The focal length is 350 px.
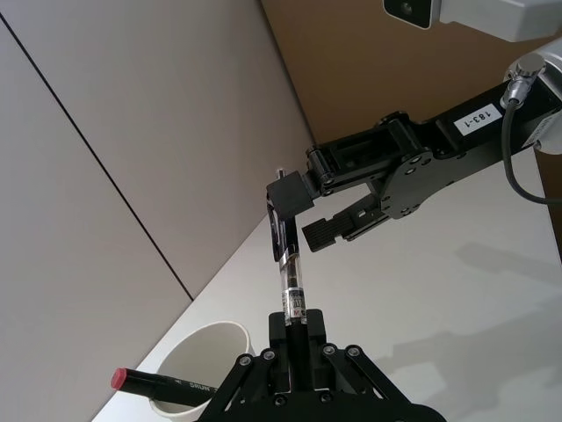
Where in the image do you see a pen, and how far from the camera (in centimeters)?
(290, 281), 16.5 centimeters

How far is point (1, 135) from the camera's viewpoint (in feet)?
1.294

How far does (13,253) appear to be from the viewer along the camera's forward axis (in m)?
0.390

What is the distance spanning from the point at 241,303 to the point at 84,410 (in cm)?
23.4

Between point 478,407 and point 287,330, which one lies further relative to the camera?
point 478,407

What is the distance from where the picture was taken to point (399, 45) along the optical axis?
27.43 inches

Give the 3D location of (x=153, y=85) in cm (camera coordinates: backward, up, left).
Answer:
(-57.2, 19.9, 21.5)

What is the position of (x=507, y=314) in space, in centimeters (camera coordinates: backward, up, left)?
(-33.9, -10.7, -22.2)

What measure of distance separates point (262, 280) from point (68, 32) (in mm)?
452

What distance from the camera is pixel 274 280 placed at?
1.806 feet

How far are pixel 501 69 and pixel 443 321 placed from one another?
1.710 feet

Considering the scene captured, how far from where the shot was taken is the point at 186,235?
59.4 centimetres

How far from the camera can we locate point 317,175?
0.496 ft

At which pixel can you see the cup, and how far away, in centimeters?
[198,352], 31.2 centimeters

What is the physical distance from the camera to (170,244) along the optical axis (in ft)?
1.858

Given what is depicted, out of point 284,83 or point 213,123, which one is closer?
point 213,123

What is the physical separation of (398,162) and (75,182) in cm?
44.3

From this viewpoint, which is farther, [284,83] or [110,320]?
[284,83]

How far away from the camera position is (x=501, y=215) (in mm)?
477
